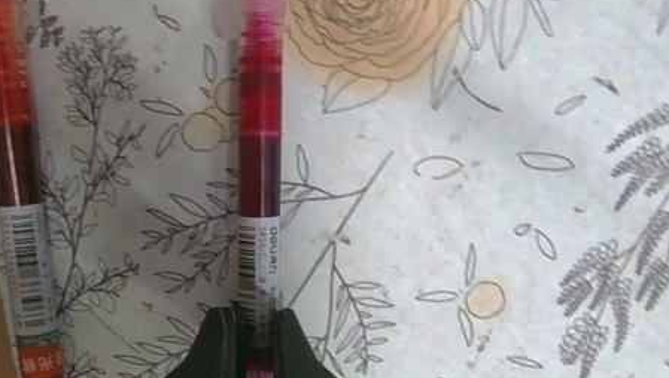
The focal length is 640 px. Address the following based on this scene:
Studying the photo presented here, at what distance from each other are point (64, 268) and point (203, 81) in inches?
2.17

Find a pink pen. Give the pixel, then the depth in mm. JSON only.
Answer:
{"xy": [257, 139], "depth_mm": 137}

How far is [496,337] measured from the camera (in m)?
0.15

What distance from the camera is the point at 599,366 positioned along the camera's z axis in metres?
0.16

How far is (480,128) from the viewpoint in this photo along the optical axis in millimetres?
151

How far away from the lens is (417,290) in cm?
15.3

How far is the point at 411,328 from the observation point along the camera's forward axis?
0.504 feet

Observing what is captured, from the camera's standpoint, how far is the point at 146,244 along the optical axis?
0.482 feet

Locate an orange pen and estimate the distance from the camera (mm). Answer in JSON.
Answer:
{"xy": [6, 124], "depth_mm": 134}

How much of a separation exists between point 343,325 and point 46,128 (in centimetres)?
8.3

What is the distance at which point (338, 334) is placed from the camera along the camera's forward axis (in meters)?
0.15

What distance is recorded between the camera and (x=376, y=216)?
5.94 inches

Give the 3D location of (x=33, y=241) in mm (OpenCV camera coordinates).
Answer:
(-68, 12, 137)

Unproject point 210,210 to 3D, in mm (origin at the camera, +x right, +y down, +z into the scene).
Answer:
(-29, 5, 148)

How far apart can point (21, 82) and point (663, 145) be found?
14.5 cm

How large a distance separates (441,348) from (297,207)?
0.05m
